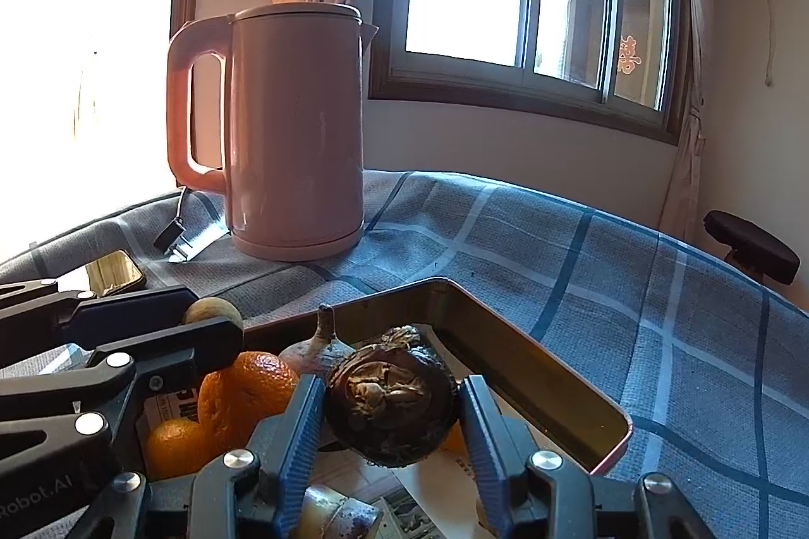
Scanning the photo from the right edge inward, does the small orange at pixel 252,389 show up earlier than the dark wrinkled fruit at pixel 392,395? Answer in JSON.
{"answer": "no"}
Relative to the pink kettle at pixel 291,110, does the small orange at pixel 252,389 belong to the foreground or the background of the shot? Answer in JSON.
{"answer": "the foreground"}
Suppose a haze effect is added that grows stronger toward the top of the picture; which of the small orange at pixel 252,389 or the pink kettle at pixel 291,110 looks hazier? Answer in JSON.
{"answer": "the pink kettle"}
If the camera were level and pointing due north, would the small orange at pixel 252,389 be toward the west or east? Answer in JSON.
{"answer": "west"}
